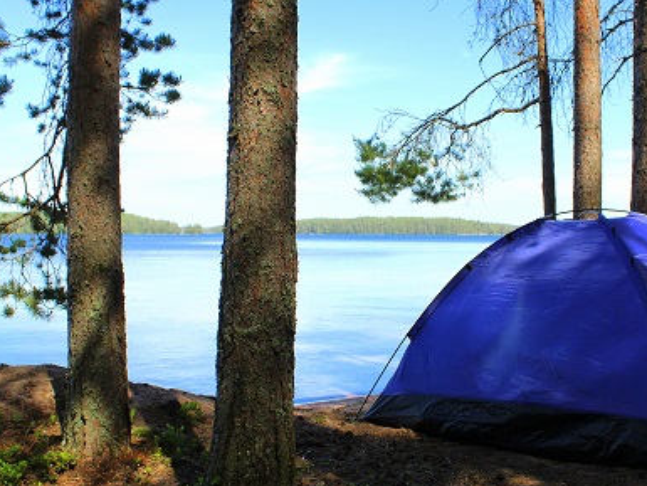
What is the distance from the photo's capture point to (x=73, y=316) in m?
5.18

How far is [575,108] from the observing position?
9.23 m

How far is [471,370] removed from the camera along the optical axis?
6046 millimetres

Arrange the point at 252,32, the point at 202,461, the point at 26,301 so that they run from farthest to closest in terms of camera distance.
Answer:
the point at 26,301, the point at 202,461, the point at 252,32

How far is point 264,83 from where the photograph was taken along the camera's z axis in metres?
4.14

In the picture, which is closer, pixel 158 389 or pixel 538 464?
pixel 538 464

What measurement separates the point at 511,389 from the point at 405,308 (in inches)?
590

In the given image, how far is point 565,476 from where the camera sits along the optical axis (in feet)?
16.6

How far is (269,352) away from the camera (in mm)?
4111

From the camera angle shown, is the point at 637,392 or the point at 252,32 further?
the point at 637,392

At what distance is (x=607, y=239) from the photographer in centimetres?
600

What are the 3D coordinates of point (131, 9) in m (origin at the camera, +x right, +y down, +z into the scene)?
(-2.02, -2.48, 8.38)

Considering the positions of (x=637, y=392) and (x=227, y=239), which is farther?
(x=637, y=392)

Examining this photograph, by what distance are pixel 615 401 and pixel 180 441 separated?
309 centimetres

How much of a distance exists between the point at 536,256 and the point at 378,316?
13.0 m

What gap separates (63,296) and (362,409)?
3251mm

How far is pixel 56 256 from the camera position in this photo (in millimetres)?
8114

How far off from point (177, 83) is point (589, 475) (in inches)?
217

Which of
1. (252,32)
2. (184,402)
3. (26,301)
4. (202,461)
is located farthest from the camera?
(26,301)

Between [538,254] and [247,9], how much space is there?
3.34m

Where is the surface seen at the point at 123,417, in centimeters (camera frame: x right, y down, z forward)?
(-134, 118, 526)

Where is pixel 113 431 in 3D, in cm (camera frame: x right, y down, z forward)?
(-139, 126, 518)

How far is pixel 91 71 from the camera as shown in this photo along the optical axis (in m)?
5.22
